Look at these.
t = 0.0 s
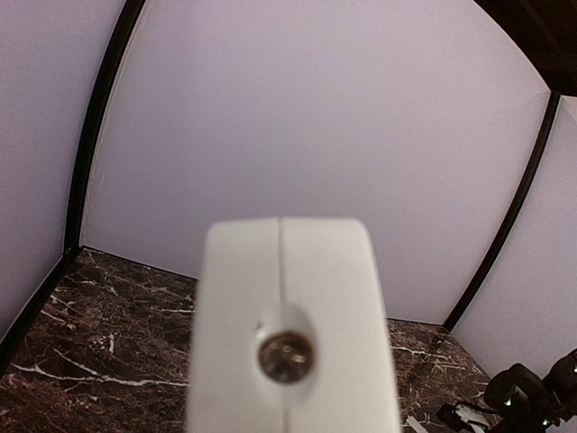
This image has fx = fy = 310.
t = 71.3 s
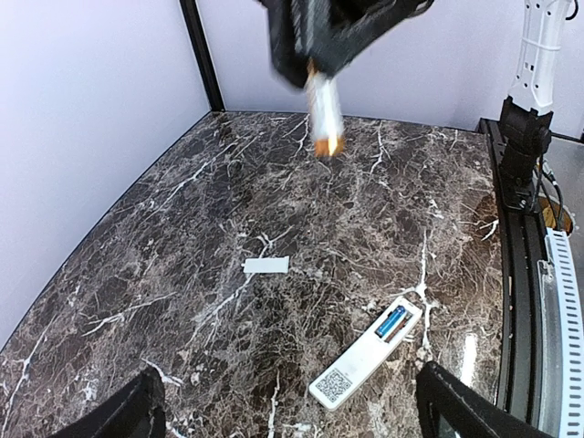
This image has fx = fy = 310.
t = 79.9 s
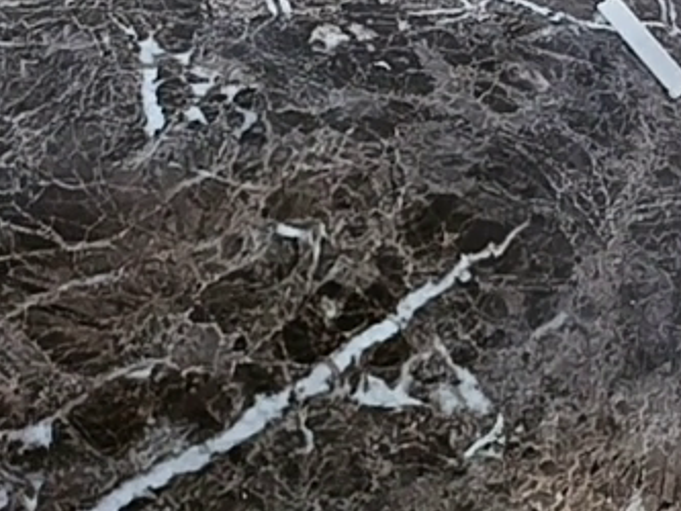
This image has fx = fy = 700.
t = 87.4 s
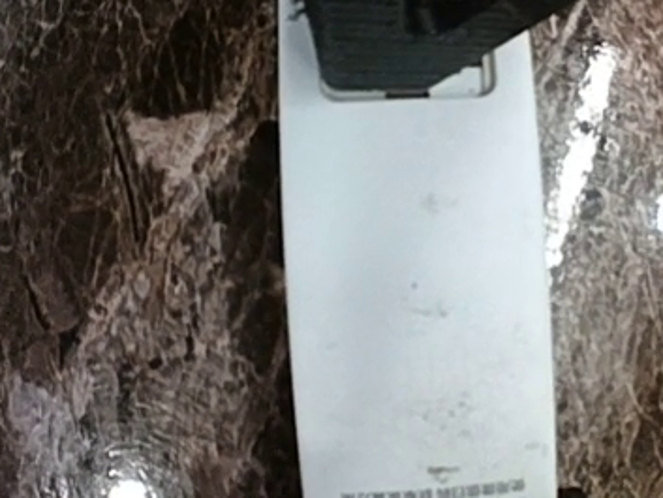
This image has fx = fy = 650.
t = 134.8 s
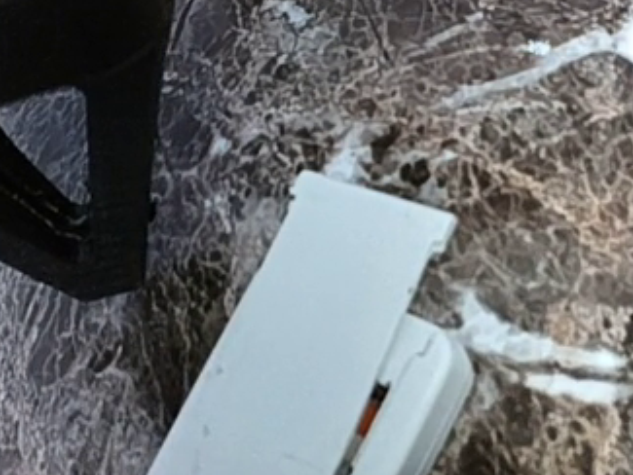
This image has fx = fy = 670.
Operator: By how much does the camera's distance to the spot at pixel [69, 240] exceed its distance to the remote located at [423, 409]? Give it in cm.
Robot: 3.2 cm
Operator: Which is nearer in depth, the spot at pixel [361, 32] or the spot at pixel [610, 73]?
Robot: the spot at pixel [610, 73]
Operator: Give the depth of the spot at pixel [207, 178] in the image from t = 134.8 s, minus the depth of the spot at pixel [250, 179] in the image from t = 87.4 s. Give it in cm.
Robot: 4.0 cm
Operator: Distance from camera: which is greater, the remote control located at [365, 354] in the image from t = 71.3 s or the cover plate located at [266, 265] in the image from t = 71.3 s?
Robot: the cover plate
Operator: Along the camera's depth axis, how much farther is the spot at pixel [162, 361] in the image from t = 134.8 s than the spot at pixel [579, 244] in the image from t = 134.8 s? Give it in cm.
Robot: 2.3 cm
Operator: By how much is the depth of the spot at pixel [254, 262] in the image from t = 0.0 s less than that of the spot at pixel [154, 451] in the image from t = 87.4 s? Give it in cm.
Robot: 3.0 cm
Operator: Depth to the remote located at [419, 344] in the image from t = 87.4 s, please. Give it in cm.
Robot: 8.2 cm
